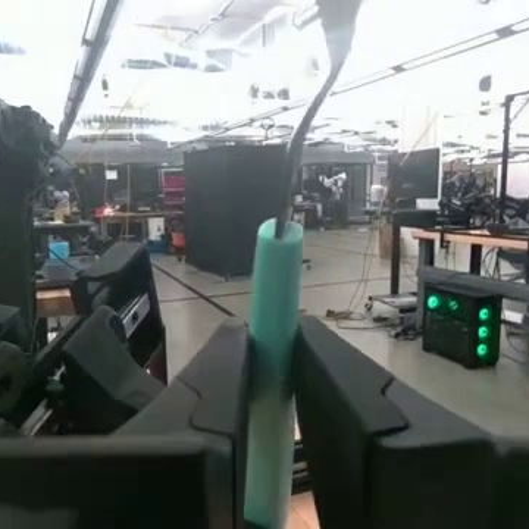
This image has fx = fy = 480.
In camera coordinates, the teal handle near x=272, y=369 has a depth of 97 mm.
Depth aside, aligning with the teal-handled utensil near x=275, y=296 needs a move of 2 mm left and 16 mm up.
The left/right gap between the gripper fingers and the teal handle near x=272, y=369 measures 2 mm left.
